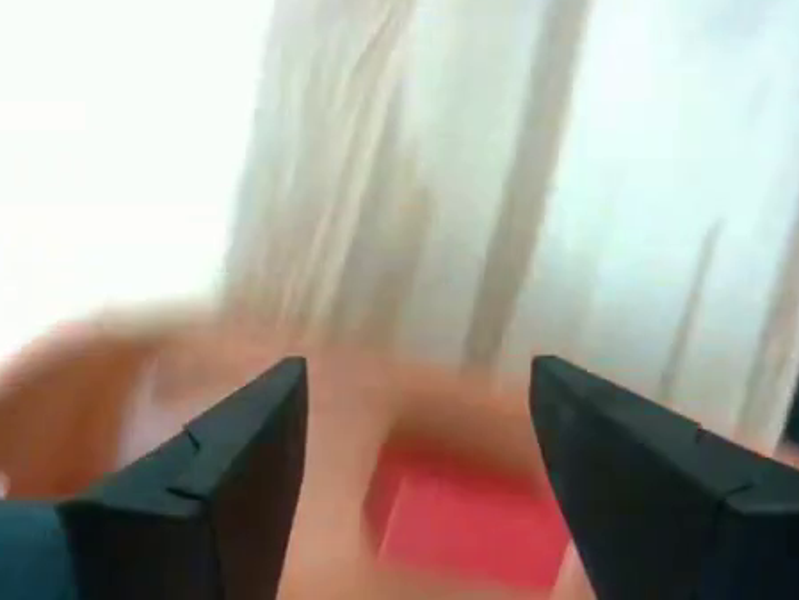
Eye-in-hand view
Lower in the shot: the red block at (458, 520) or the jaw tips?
The red block at (458, 520) is lower in the shot.
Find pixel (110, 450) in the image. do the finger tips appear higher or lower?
In the image, the finger tips appear higher than pixel (110, 450).
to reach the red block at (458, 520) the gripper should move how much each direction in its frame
Should be 0.7 in right, 2.9 in down and 1.8 in forward.
